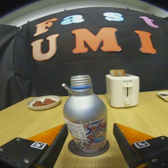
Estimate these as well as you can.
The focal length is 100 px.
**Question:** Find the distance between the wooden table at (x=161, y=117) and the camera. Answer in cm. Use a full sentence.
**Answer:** The estimated depth of the wooden table at (x=161, y=117) from the camera is 25.6 centimeters.

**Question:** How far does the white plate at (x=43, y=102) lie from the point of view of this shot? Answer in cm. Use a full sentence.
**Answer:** The white plate at (x=43, y=102) has a depth from the camera of 53.8 centimeters.

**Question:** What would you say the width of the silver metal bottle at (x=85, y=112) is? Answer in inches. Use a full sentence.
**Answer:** From the image, the width of the silver metal bottle at (x=85, y=112) is estimated at 2.6 inches.

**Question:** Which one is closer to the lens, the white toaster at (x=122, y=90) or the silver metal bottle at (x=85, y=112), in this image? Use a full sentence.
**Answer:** Comparing the white toaster at (x=122, y=90) and the silver metal bottle at (x=85, y=112), the smaller distance from the camera belongs to the silver metal bottle.

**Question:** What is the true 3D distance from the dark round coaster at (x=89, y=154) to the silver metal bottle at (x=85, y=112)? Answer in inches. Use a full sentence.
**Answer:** The distance separating the dark round coaster at (x=89, y=154) and the silver metal bottle at (x=85, y=112) is roughly 4.9 inches.

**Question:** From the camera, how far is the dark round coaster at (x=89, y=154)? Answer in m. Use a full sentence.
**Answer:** From the lens, the dark round coaster at (x=89, y=154) is about 0.162 meters away.

